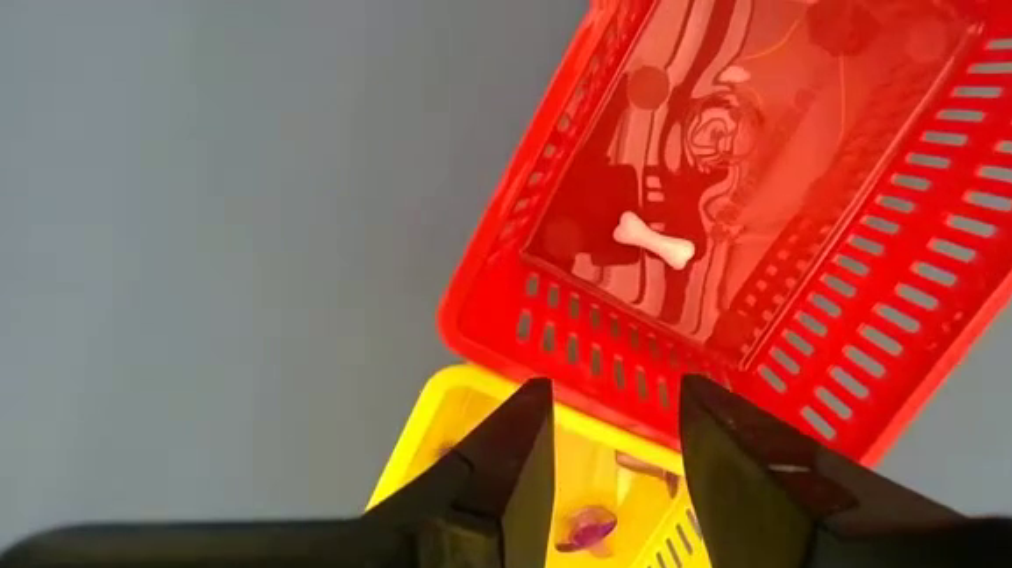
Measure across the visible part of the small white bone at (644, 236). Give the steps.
Actual span: about 2.4 cm
Edge pixels: (620, 225), (689, 259)
Span in the image = sqrt((689 - 620)^2 + (259 - 225)^2) = 77 px
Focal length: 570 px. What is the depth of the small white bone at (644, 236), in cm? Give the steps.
Distance from the camera = focal length * actual span / span in the image = 570 * 2.4 / 77 = 17.8 cm
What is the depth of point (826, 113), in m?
0.168
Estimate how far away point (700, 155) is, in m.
0.169
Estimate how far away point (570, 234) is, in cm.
17.5
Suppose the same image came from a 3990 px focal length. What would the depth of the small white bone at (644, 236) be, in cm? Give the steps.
Distance from the camera = focal length * actual span / span in the image = 3990 * 2.4 / 77 = 124.4 cm
